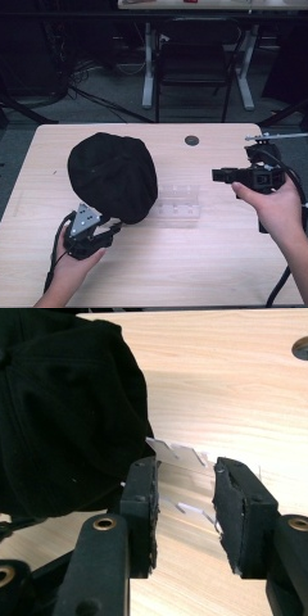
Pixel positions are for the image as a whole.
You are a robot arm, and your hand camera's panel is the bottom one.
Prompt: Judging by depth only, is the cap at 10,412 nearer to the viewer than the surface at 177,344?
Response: Yes.

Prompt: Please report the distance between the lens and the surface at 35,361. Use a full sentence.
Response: Along the camera's viewing axis, the surface at 35,361 is 21.4 centimeters out.

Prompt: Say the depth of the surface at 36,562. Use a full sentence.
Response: Relative to the camera, the surface at 36,562 sits at a depth of 40.5 centimeters.

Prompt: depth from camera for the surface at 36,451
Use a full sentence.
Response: Looking through the camera, the surface at 36,451 is about 22.6 centimeters away.

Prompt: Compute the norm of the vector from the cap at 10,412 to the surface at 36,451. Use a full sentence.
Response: The estimated distance from the surface at 36,451 to the cap at 10,412 is 3.4 centimeters.

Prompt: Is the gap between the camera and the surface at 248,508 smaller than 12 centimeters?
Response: Yes.

